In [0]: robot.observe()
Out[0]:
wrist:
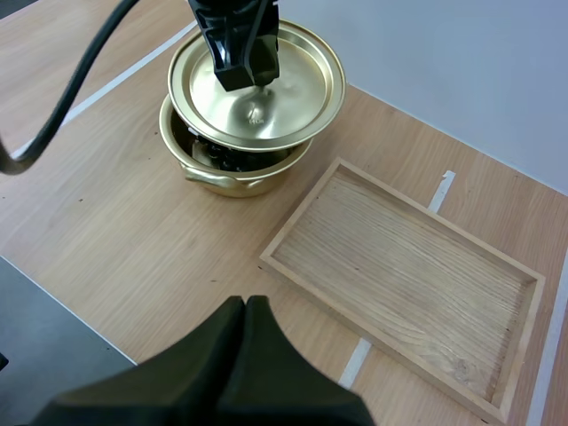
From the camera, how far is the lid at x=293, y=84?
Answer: About 335 mm from the camera.
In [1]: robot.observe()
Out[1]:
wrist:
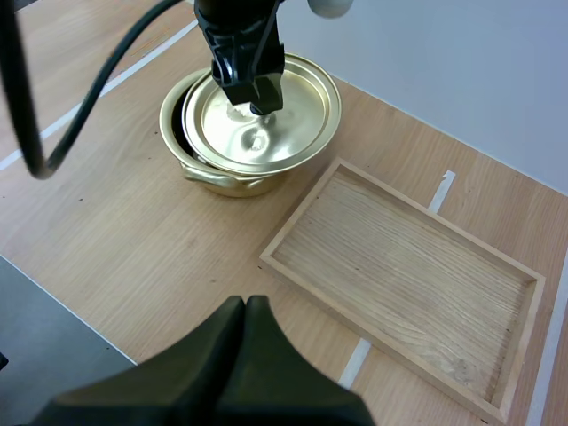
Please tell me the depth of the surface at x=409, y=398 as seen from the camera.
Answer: The surface at x=409, y=398 sits about 318 mm away.
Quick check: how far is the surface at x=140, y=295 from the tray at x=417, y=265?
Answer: Roughly 289 mm in a straight line.
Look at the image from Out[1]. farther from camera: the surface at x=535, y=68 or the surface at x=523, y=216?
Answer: The surface at x=523, y=216, I'd say.
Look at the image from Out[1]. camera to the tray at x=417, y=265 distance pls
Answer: Its depth is about 373 mm.
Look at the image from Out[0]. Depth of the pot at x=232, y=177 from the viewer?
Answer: Somewhere near 317 mm.
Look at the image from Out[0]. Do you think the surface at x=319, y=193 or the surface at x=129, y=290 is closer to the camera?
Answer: I'd say the surface at x=129, y=290.
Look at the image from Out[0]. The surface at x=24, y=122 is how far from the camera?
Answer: Somewhere near 425 mm.
